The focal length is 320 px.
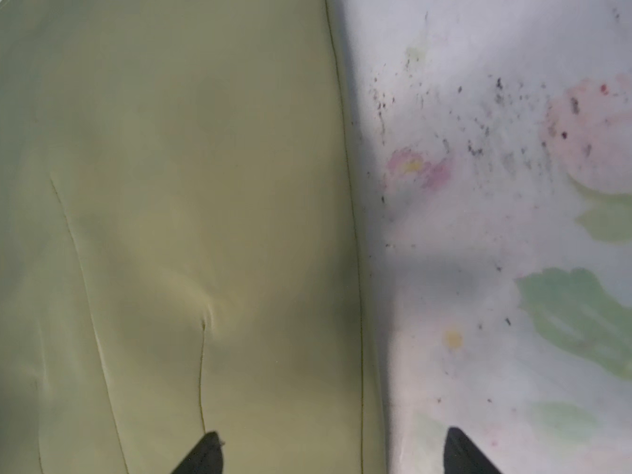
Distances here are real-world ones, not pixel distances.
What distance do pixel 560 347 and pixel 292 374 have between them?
11.7 cm

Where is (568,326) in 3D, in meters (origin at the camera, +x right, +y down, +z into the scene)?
(0.095, 0.032, 0.114)

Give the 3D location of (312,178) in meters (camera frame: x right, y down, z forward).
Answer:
(-0.001, -0.027, 0.162)

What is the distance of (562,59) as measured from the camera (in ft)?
0.40

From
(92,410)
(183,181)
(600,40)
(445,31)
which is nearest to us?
(600,40)

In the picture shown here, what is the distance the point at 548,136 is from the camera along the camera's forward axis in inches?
4.82

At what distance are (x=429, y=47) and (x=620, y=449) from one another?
0.16m

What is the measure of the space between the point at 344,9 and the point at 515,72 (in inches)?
3.30

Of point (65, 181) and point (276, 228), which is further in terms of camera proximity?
point (65, 181)

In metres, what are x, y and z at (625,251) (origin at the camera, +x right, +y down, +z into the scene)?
(0.110, 0.005, 0.109)

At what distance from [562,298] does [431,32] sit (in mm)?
116

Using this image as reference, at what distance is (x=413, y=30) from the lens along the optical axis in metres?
0.15

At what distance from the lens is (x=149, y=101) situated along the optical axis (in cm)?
21.1

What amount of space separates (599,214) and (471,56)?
3.02 inches

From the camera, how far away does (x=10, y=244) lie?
0.27 meters

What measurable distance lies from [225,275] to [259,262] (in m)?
0.02

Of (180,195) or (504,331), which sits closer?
(504,331)

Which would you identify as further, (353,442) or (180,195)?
(180,195)

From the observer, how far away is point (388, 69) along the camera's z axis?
151mm

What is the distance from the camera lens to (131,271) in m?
0.21

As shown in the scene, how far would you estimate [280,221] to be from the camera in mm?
168

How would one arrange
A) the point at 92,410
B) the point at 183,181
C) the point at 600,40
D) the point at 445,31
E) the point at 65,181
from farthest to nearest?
the point at 65,181 > the point at 92,410 > the point at 183,181 > the point at 445,31 > the point at 600,40

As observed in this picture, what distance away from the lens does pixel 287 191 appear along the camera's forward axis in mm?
167
